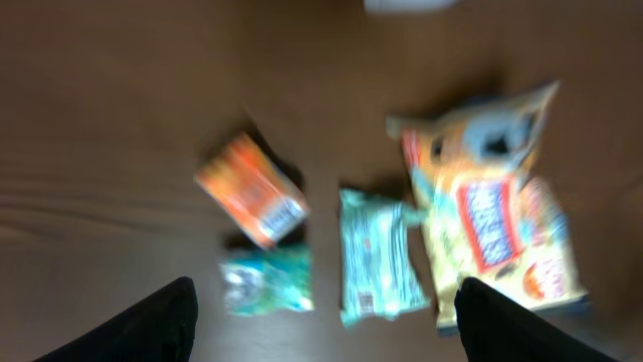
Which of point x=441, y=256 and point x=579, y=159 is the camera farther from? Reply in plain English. Farther: point x=579, y=159
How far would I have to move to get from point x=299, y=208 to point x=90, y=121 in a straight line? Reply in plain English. That's roughly 17 cm.
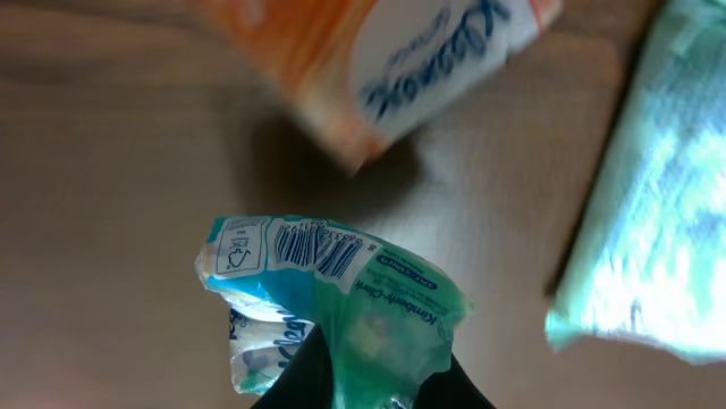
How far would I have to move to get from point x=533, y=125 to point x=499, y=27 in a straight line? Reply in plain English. That's roughly 5 cm.
